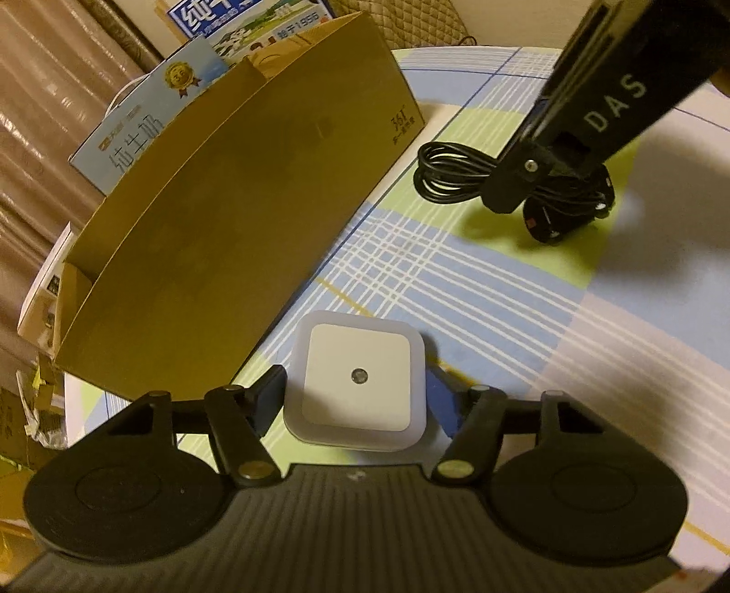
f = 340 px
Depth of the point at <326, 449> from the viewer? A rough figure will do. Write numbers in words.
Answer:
One hundred seventy-seven millimetres
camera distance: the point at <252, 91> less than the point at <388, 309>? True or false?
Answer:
False
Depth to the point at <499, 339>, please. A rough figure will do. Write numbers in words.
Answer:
One hundred sixty-seven millimetres
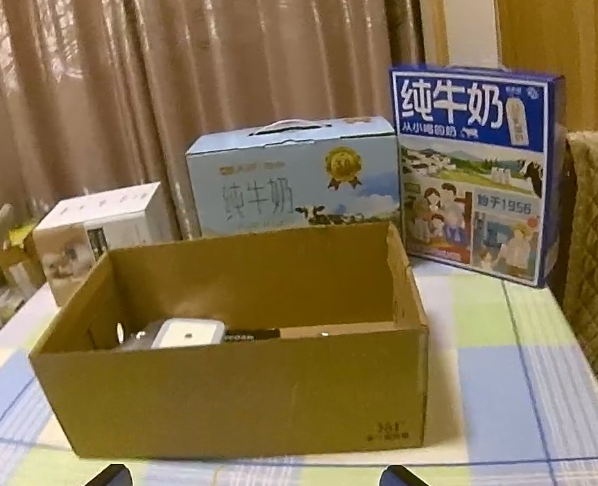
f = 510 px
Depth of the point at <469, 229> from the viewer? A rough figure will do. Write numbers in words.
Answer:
Six hundred eighty-nine millimetres
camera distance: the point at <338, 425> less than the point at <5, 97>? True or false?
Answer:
True
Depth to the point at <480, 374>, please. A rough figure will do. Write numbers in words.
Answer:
Five hundred nine millimetres
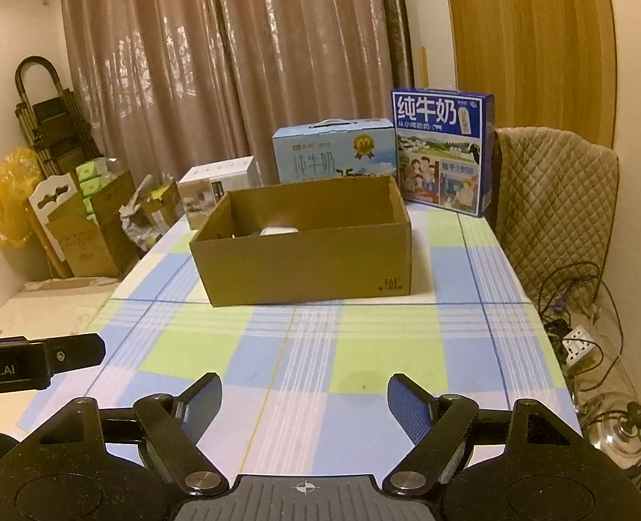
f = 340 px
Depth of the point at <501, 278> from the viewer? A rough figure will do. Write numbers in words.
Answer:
Five hundred fifty-three millimetres
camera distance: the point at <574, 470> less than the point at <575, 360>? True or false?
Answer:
True
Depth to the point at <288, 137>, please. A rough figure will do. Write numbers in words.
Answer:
Seven hundred forty-one millimetres
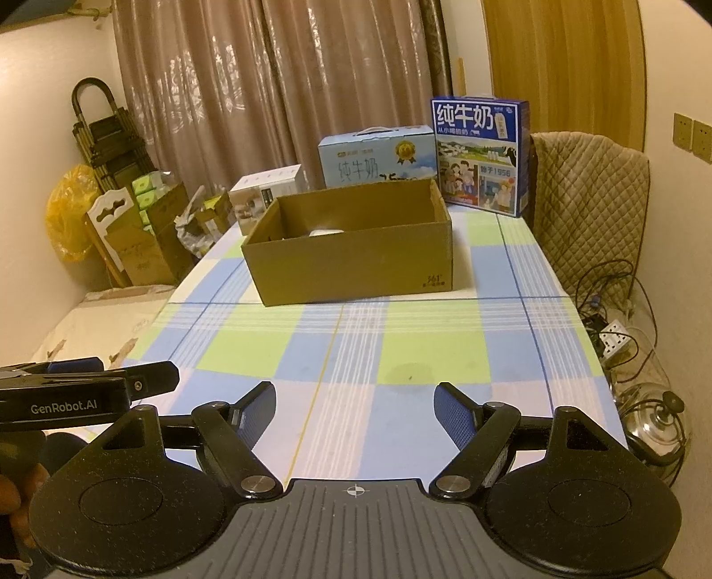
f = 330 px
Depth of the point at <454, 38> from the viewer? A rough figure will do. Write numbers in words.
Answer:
Nine hundred forty-three millimetres
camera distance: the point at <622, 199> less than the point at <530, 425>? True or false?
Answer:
False
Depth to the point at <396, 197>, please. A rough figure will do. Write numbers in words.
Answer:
Six hundred fifty-one millimetres
